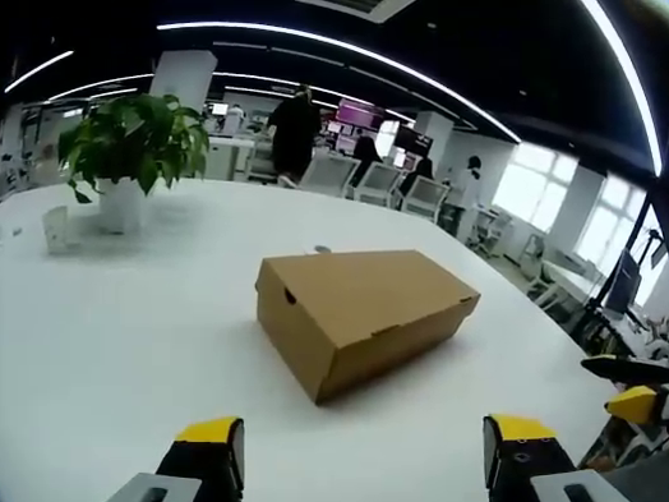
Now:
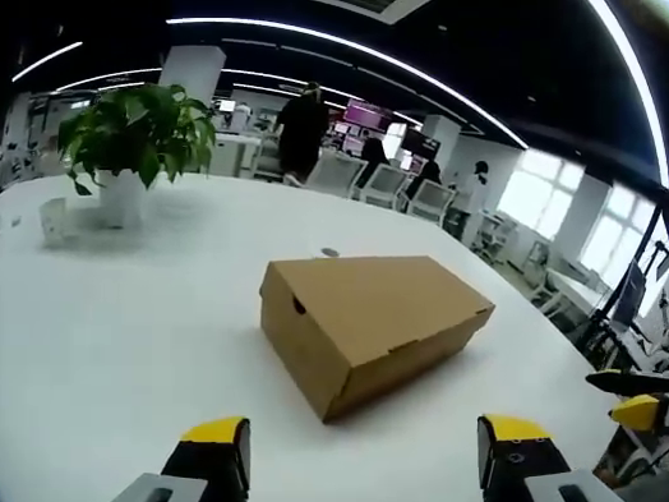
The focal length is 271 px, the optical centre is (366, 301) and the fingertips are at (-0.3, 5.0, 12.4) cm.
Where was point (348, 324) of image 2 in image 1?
[335, 311]
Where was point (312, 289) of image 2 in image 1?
[303, 282]
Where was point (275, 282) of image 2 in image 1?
[268, 277]
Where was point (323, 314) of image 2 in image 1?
[313, 304]
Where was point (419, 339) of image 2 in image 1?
[401, 324]
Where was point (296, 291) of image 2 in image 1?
[288, 284]
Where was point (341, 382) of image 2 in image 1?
[328, 364]
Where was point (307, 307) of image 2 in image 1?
[297, 297]
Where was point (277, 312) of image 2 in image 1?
[271, 304]
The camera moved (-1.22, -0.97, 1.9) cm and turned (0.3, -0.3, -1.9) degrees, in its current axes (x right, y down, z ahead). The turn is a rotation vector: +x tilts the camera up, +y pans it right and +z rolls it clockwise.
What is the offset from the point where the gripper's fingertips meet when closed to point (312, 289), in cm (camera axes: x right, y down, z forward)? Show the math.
Same point in image 1: (303, 282)
Lens distortion: small
Without the rotation = (303, 282) rotated by (-0.3, 0.3, 1.9) degrees = (305, 281)
Parallax in y = 281 - 289 = -8 px, too small to triangulate
Depth by eye ~ 25.6 cm
Right of the camera = (x - centre x) * depth / focal length = (312 - 366) * 25.6 / 271 = -5.1 cm
Down from the camera = (y - centre y) * depth / focal length = (289 - 301) * 25.6 / 271 = -1.1 cm
From the fingertips = (right, down, depth) - fingertips = (-5.1, -1.1, 25.6) - (-0.3, 5.0, 12.4) = (-4.8, -6.1, 13.2) cm
Is that point where the fingertips would close? no
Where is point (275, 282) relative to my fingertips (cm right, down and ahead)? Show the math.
Same point in image 1: (268, 277)
Lens distortion: small
Without the rotation = (268, 277) rotated by (-0.3, 0.3, 1.9) degrees = (270, 275)
Parallax in y = 275 - 282 = -7 px, too small to triangulate
Depth by eye ~ 26.5 cm
Right of the camera ~ -9.3 cm
Down from the camera ~ -1.9 cm
From the fingertips = (right, down, depth) - fingertips = (-9.3, -1.9, 26.5) - (-0.3, 5.0, 12.4) = (-9.0, -6.9, 14.1) cm
Is that point where the fingertips would close? no
